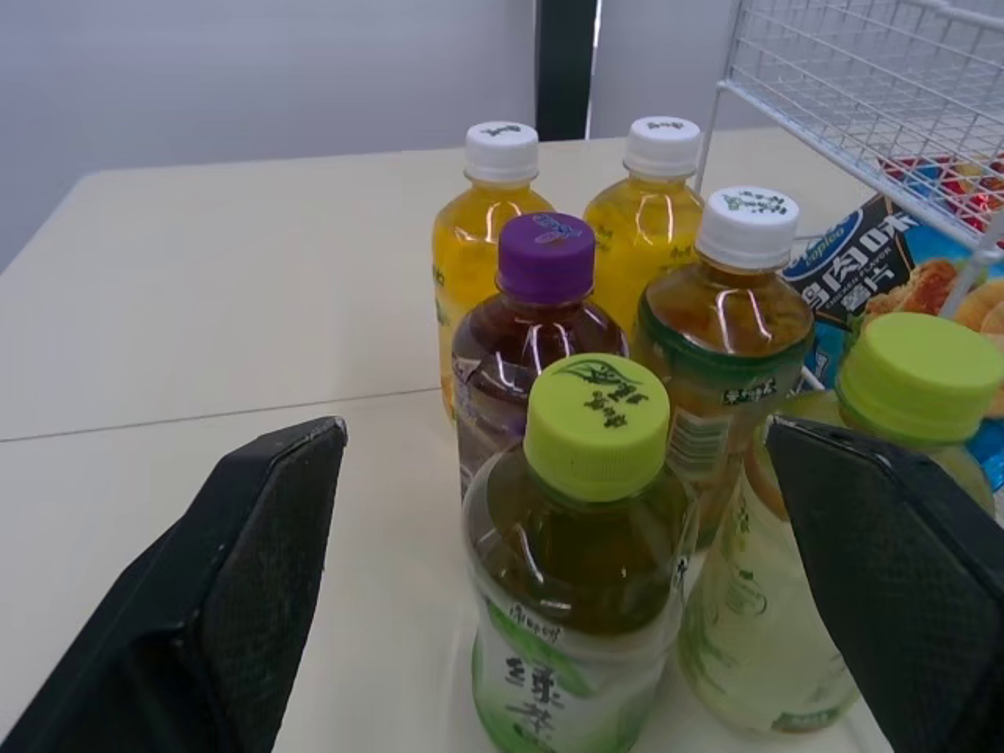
Would it be incorrect to say the purple cap at (545, 247) sits farther from the lens than the small yellow bottle at (643, 220)?
A: yes B: no
A
With fake shallow focus locked on the nearest part of the scene, which of the purple cap at (545, 247) or the small yellow bottle at (643, 220) would look crisper?
A: the small yellow bottle B: the purple cap
B
